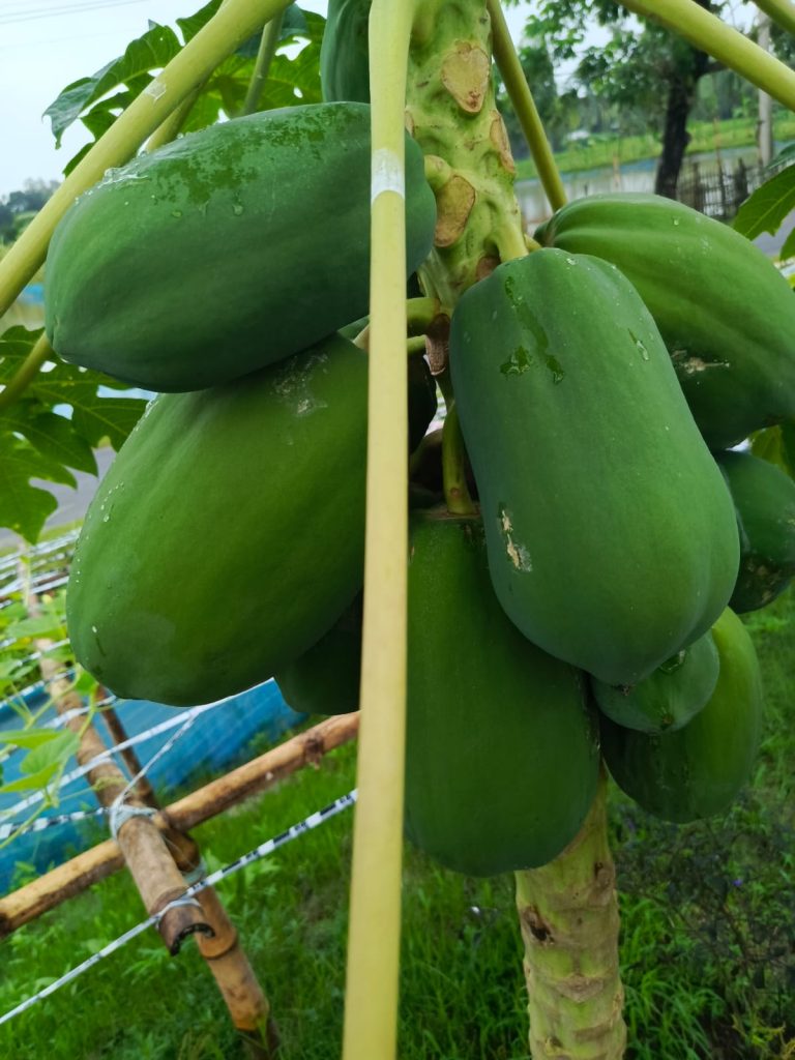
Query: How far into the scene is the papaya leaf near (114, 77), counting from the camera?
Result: Approximately 1127 mm.
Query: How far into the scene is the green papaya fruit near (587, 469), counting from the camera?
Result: Approximately 767 mm.
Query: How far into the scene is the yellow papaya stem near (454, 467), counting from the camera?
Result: Approximately 889 mm.
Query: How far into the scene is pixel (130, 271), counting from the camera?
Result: Approximately 764 mm.
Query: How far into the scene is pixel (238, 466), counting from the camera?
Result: Approximately 800 mm.
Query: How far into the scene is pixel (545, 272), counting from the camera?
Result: Approximately 816 mm.
